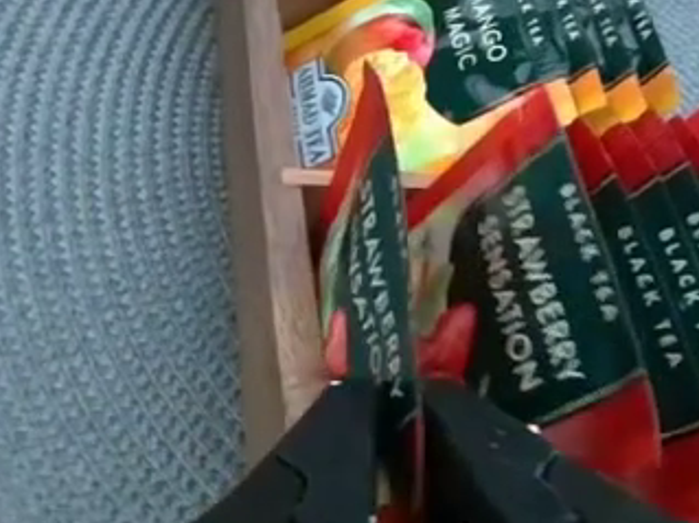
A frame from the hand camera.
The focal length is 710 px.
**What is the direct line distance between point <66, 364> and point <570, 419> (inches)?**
They're about 4.5 inches apart.

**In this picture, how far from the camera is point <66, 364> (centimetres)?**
It's roughly 16.2 centimetres from the lens.

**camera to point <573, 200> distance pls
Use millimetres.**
Close to 113 millimetres.

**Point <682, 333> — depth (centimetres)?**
Somewhere near 10.8 centimetres.

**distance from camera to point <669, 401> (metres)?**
Close to 0.104 metres.

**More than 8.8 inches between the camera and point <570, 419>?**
no

